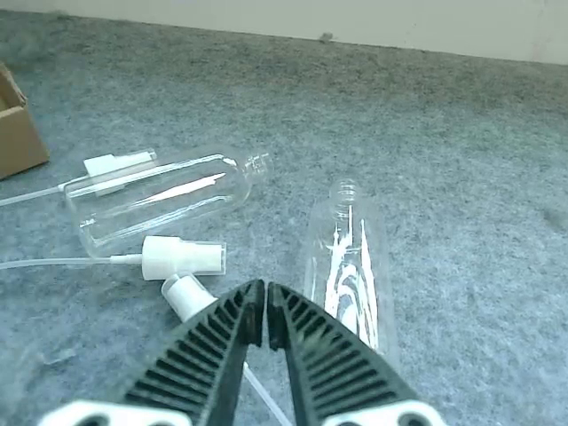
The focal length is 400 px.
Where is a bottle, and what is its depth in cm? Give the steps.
Location: (121, 206)
Endpoints: (74, 223), (270, 166)
Size in pixels = sqrt((270 - 74)^2 + (223 - 166)^2) = 204 px
Physical size: about 12.5 cm
Distance = focal length * physical size / size in pixels = 400 * 12.5 / 204 = 24.5 cm
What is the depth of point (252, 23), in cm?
39.9
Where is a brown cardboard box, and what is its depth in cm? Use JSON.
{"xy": [22, 150], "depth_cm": 24.8}
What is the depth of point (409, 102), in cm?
33.9
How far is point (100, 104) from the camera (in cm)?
31.2
